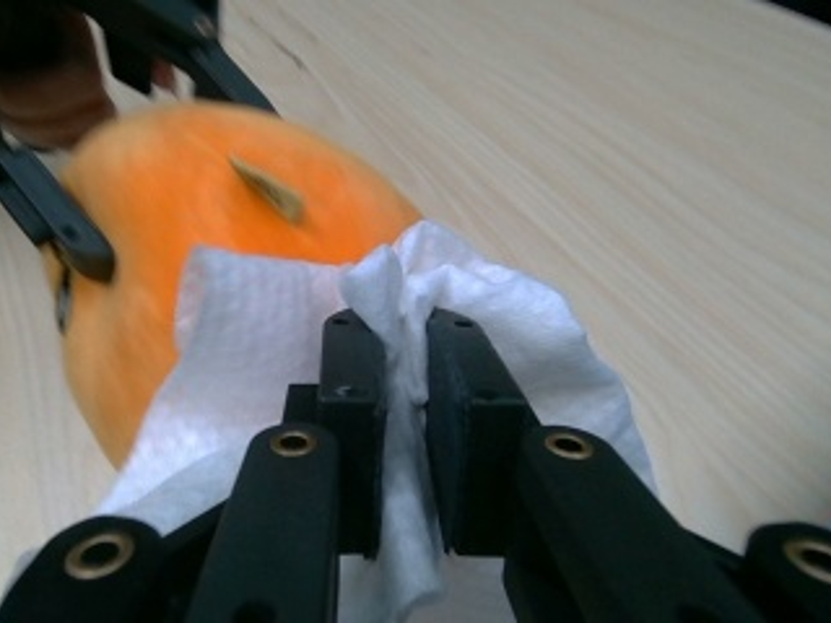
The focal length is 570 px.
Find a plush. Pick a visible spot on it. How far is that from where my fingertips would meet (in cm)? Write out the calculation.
Where the fingertips would meet: at (384, 344), depth ≈ 11.2 cm
Plush: at (188, 175), depth ≈ 13.9 cm
Forward = object depth - fingertip depth = 13.9 - 11.2 = 2.7 cm
Right of the fingertips ≈ -4.6 cm
Down from the fingertips ≈ -4.0 cm
Total distance = √(forward² + right² + down²) = √(2.7² + (-4.6)² + (-4.0)²) = 6.7 cm
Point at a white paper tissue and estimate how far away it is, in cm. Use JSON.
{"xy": [258, 302], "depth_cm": 10.5}
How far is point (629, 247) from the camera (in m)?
0.26
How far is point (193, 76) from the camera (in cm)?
17.3
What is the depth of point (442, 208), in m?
0.28
